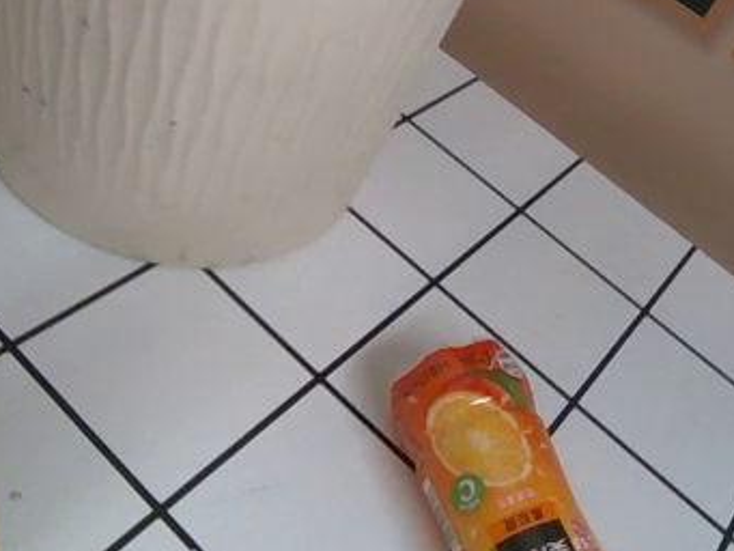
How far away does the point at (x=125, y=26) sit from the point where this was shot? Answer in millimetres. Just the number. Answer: 317
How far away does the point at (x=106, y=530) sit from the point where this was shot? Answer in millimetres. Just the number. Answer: 348
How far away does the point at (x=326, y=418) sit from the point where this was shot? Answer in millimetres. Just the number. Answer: 410
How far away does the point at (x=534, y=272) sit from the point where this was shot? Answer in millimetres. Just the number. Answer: 519
